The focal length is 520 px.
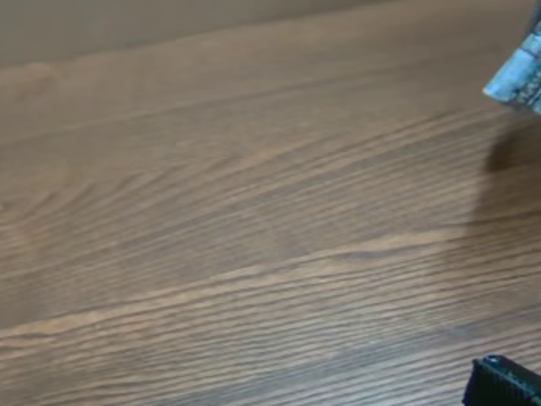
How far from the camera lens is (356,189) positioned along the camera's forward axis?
1.228 feet

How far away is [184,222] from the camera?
1.157 feet

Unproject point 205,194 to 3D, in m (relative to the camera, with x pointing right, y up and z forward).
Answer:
(-0.048, 0.006, 0.375)

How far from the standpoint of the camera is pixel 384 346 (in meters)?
0.276

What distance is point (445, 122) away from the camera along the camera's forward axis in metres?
0.435

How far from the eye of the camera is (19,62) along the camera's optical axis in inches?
21.90

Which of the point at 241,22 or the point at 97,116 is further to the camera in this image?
the point at 241,22

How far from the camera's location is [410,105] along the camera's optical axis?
17.98 inches

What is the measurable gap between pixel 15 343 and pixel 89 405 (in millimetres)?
64

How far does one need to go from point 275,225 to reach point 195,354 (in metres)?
0.107

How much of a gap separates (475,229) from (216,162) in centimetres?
19.0

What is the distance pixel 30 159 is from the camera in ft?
1.367

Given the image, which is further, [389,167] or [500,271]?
[389,167]

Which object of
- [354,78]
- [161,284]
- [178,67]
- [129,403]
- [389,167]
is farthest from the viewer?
[178,67]

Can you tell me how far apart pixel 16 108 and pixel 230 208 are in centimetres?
27.0

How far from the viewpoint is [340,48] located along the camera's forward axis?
0.552m

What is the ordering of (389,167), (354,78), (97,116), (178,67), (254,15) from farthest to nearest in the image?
1. (254,15)
2. (178,67)
3. (354,78)
4. (97,116)
5. (389,167)

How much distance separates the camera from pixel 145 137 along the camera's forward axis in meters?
0.435

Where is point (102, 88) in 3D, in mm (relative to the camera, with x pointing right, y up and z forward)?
(-171, 117, 508)

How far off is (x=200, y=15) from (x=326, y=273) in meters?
0.395

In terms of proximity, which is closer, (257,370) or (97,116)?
(257,370)

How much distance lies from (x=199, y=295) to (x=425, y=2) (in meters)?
0.504

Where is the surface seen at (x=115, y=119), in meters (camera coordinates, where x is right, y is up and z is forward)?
(-0.143, 0.076, 0.461)
